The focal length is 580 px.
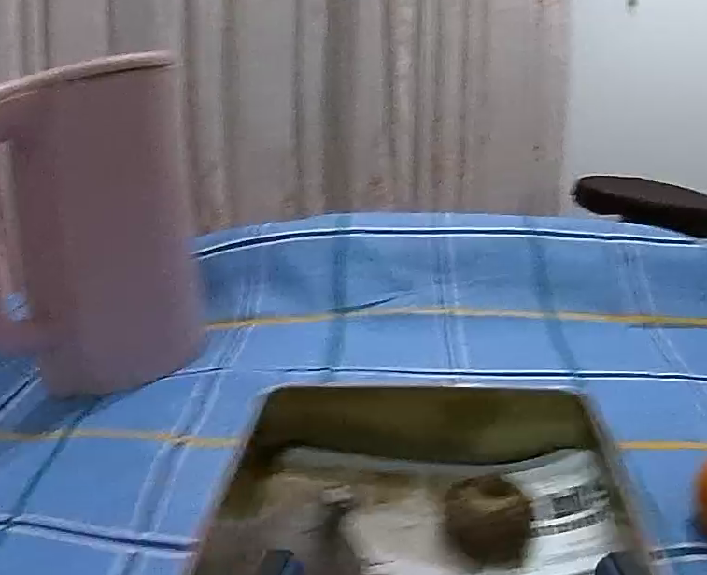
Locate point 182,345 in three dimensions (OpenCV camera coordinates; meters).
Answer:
(-0.120, 0.036, 0.390)

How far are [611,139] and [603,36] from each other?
0.511 m

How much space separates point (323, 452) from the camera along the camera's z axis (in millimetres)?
268

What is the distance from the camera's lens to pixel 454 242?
0.458 meters

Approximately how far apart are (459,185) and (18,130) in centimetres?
178.9

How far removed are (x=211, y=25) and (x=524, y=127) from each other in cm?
153.4

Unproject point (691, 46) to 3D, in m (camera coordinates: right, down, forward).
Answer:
(1.436, -1.187, 2.121)

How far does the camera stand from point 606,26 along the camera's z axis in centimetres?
231.3

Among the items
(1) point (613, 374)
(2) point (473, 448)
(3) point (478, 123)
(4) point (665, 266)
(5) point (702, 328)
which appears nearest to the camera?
(2) point (473, 448)

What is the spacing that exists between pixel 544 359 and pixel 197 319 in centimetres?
24.7

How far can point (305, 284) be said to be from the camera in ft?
1.508

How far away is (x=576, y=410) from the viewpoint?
0.236 m

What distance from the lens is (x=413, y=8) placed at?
1508mm

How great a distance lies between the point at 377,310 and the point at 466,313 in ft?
0.217

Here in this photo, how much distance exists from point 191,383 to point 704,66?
8.667 ft

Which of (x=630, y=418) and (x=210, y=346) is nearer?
(x=630, y=418)

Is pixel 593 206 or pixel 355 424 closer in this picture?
pixel 355 424

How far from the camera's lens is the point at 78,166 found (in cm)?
31.9

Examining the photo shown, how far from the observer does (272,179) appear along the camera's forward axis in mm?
1320

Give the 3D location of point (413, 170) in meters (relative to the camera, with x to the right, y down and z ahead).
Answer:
(0.169, -0.353, 1.696)

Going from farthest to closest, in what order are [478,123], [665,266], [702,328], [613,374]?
1. [478,123]
2. [665,266]
3. [702,328]
4. [613,374]

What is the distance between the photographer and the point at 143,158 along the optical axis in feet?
1.128

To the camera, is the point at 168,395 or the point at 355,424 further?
the point at 168,395
